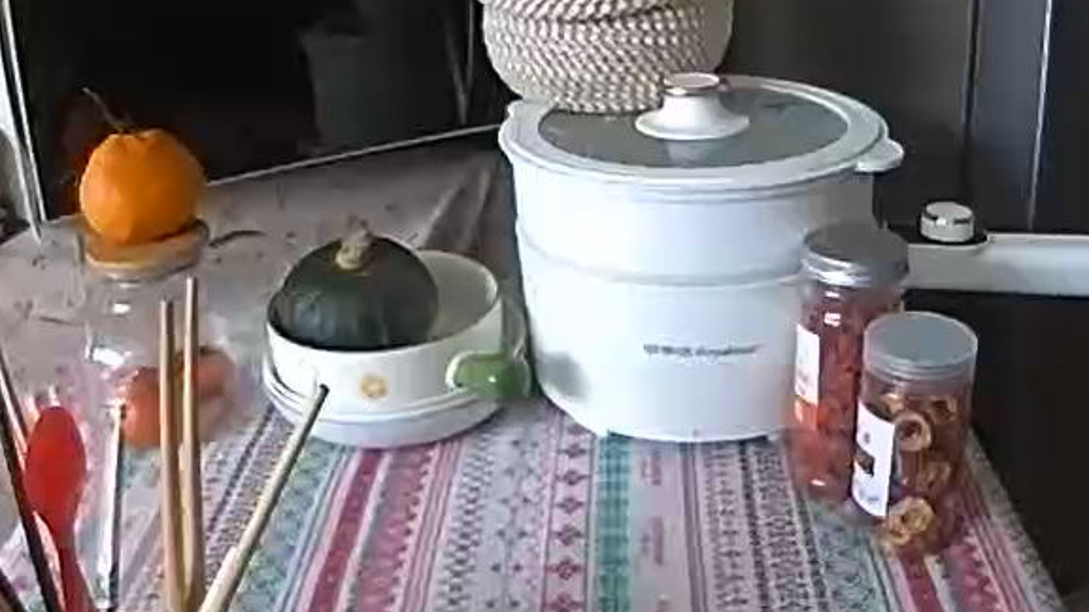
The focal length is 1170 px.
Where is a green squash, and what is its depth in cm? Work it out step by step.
Pixel: (355, 297)
Edge pixels: (278, 288), (436, 288)
Span in the image = 436 - 278 = 158 px
Physical span: about 10.1 cm
Depth = focal length * physical span / span in the image = 1170 * 10.1 / 158 = 74.8 cm
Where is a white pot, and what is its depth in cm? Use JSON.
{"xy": [659, 229], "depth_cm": 62.9}
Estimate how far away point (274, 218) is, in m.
0.882
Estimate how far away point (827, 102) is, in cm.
73.9
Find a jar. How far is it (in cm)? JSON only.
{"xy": [848, 263], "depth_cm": 60.2}
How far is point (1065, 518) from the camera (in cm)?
97.3
